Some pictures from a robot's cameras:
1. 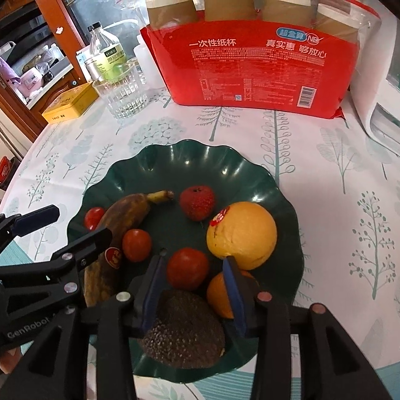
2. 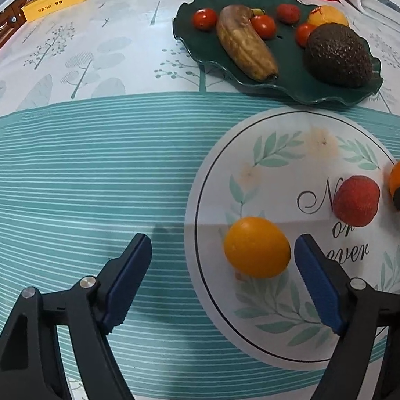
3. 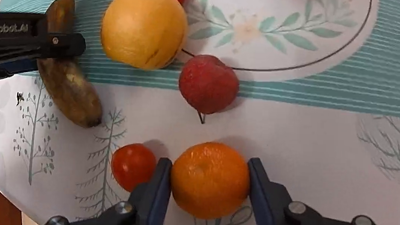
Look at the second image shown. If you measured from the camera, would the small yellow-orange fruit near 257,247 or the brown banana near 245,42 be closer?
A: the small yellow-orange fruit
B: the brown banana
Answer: A
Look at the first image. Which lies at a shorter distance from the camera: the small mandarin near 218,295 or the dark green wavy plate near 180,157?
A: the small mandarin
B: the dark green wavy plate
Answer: A
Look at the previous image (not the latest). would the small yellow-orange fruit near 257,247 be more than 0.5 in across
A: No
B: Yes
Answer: B
